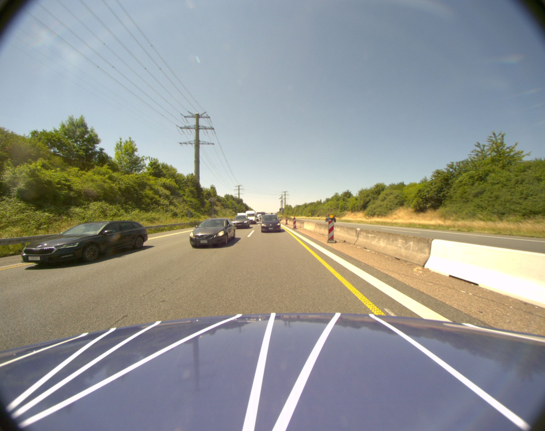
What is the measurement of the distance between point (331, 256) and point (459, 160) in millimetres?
36339

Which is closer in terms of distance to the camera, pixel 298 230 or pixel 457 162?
pixel 298 230

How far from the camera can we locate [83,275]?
5.81 meters

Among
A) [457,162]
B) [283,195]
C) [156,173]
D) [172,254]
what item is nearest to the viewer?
[172,254]

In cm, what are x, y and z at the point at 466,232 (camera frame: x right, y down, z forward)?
(2025, 155, 2010)

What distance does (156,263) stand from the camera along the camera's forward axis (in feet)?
23.1

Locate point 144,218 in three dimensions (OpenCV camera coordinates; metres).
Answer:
(-16.22, 0.07, 24.05)

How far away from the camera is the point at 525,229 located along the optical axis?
52.4 ft

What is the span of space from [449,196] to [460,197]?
3.95 ft

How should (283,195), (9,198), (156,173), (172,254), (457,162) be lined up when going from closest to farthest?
1. (172,254)
2. (9,198)
3. (457,162)
4. (156,173)
5. (283,195)

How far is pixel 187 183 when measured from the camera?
53.6m

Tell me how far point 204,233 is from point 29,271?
5718mm

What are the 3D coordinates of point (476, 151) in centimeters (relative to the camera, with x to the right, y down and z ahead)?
(2906, -944, 2743)

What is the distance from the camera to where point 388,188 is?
50.1 meters

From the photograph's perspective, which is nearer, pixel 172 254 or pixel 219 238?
pixel 172 254

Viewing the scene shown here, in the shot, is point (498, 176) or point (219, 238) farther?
point (498, 176)

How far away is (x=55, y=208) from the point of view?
15.1m

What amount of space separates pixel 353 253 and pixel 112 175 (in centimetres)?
3003

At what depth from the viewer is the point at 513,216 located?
19.3 metres

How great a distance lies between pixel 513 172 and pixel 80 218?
148ft

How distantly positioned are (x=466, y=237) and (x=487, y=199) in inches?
505

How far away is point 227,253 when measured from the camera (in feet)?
28.1

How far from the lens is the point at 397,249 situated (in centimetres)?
635
